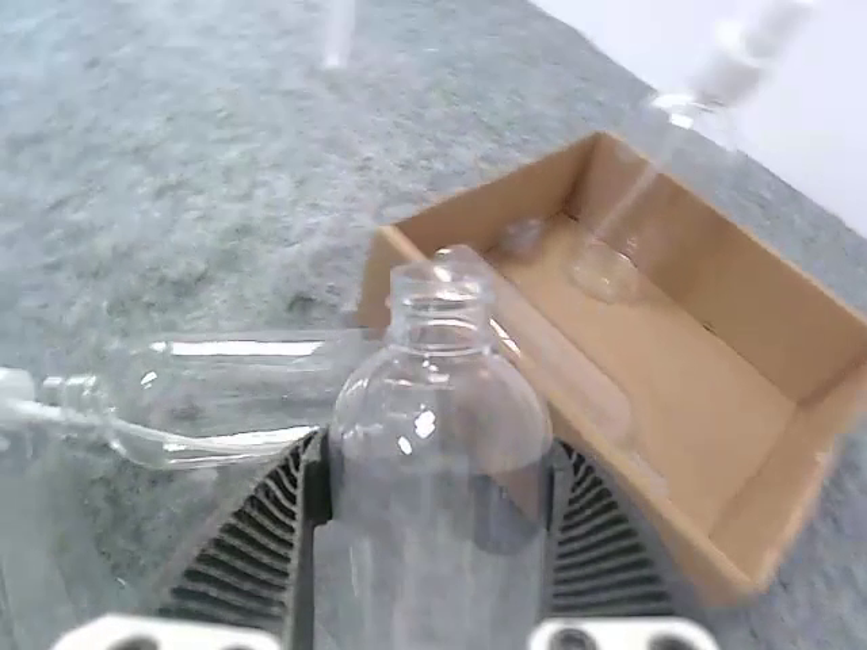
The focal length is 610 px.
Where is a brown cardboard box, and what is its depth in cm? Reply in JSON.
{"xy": [738, 362], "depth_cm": 28.9}
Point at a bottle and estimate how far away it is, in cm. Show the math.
Location: (440, 439)
Endpoints: (329, 455), (547, 455)
Apparent size = 547 - 329 = 218 px
Actual size ~ 4.3 cm
Depth = focal length * actual size / apparent size = 610 * 4.3 / 218 = 12.0 cm
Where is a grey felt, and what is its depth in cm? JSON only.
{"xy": [199, 182], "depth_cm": 28.9}
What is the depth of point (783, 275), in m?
0.264
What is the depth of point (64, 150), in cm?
27.7
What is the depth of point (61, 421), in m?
0.198
